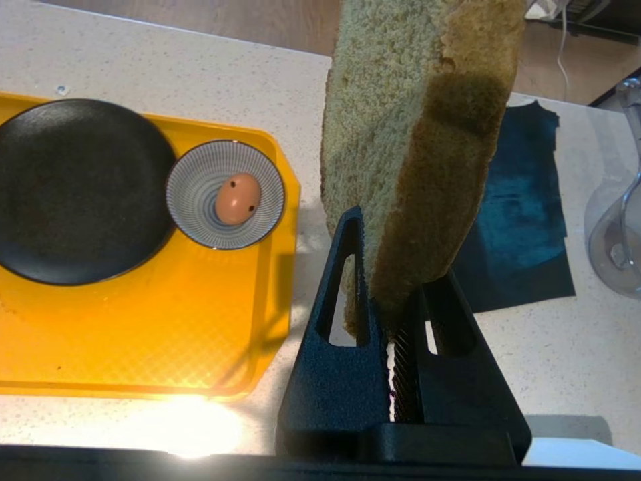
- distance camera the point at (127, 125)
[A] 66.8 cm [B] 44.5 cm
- B
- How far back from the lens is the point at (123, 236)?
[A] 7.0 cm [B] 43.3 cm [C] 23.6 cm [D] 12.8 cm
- B
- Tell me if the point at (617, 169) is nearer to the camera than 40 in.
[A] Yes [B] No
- A
